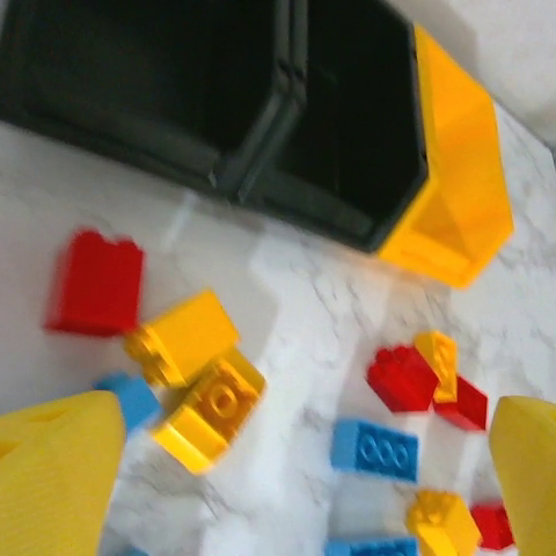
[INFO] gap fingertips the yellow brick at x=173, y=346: 13 cm.
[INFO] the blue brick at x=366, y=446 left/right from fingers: 4 cm right.
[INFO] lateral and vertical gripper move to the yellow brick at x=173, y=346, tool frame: 6 cm left, 6 cm down.
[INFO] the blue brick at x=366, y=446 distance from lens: 29 cm.
